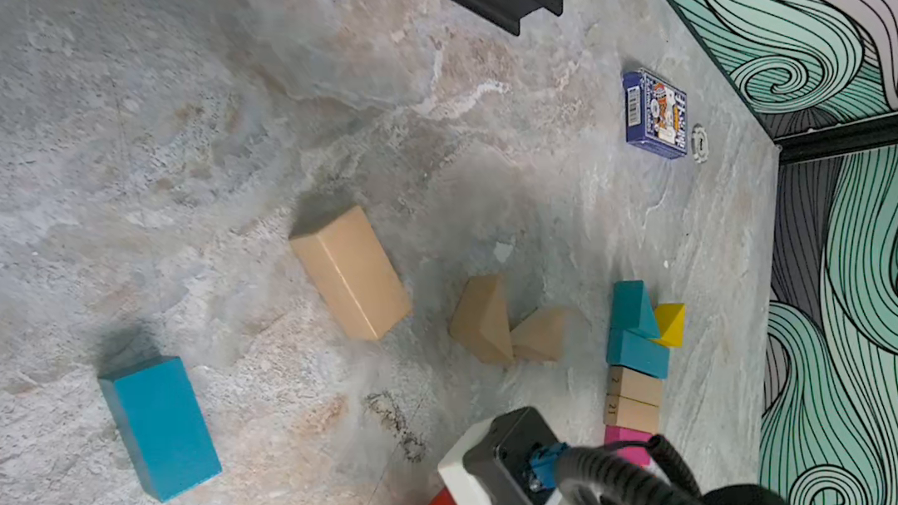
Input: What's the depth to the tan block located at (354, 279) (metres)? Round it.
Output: 0.28 metres.
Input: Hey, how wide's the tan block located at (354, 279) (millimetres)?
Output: 38 millimetres.
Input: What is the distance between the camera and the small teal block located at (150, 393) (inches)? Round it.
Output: 9 inches.
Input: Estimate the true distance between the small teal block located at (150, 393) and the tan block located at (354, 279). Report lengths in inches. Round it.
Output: 4 inches.
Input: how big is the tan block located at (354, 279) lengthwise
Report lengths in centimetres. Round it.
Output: 6 centimetres.
